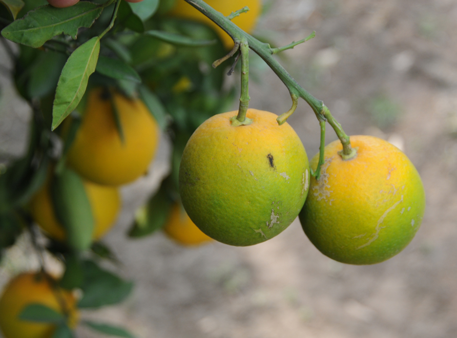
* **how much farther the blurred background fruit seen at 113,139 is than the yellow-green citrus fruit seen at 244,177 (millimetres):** 183
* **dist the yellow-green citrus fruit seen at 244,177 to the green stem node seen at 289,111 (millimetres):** 44
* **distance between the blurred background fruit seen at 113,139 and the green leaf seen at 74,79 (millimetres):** 212
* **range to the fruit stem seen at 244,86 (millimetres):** 343
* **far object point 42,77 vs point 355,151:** point 42,77
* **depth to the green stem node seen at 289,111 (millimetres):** 350
